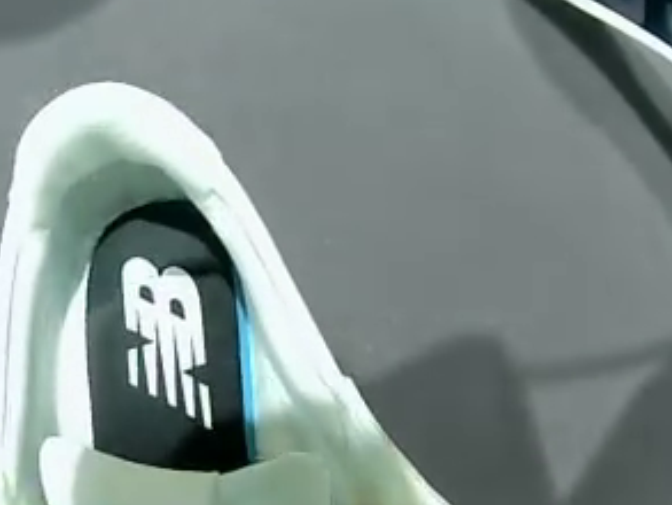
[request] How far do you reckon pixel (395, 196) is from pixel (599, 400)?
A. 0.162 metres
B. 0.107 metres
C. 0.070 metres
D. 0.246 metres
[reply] A
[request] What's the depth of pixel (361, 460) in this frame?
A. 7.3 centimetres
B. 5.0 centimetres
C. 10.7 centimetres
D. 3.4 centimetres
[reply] C
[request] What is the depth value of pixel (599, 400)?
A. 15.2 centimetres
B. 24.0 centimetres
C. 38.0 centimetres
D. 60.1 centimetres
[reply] B
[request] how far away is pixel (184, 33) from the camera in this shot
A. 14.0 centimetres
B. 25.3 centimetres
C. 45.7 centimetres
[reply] B
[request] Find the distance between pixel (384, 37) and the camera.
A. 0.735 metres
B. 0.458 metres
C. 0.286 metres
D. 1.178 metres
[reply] C
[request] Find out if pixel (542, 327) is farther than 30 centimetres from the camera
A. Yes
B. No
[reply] B
